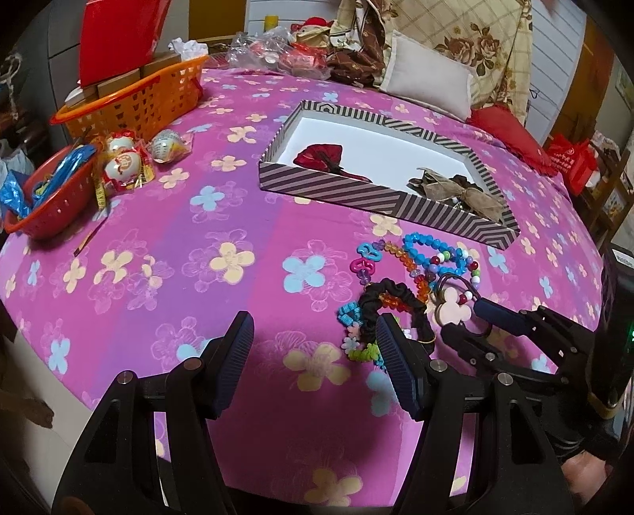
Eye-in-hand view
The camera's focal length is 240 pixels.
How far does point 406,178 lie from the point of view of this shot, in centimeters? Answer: 30.6 centimetres
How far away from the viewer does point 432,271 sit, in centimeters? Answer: 20.8 centimetres
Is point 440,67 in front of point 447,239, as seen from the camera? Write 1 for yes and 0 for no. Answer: 0
